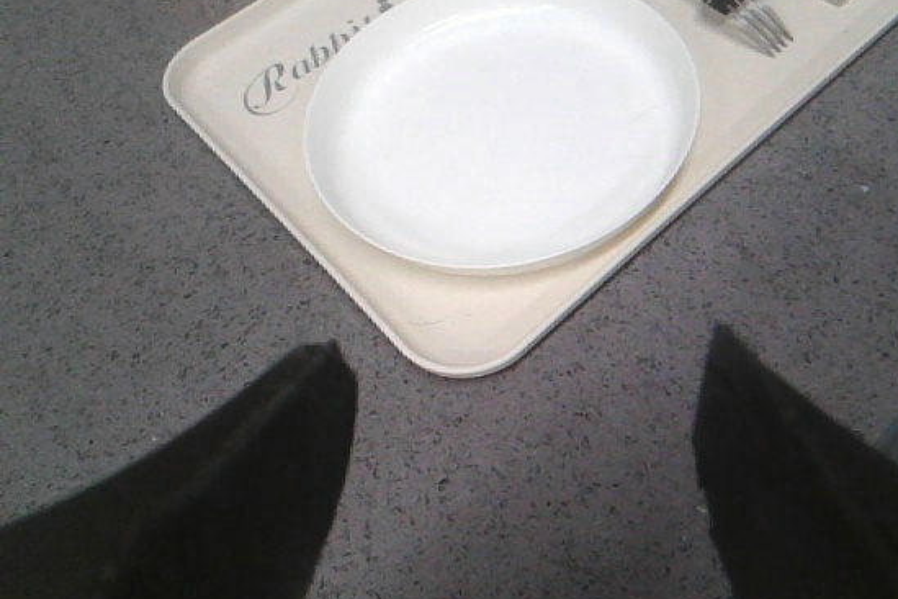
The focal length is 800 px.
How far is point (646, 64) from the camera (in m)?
0.388
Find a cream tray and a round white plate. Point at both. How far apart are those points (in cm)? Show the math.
Cream tray: at (241, 82), depth ≈ 43.1 cm
Round white plate: at (511, 115), depth ≈ 38.7 cm
Offset across the image ≈ 14.7 cm
Depth offset = 43.1 − 38.7 = 4.4 cm
Straight-line distance = √(offset across the image² + depth offset²) = √(14.7² + 4.4²) = 15.3 cm
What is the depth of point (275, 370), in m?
0.101
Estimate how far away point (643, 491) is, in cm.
28.2
